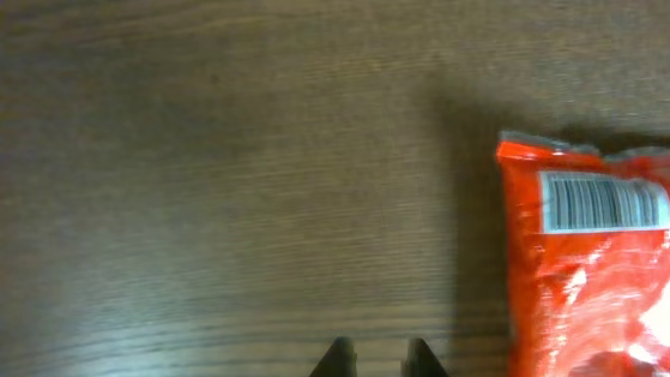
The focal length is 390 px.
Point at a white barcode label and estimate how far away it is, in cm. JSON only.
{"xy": [595, 203], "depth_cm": 12.2}
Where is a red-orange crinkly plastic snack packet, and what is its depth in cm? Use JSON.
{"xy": [627, 221], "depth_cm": 12.2}
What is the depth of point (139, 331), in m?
0.19
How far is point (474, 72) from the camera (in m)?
0.16
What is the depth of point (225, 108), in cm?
16.5
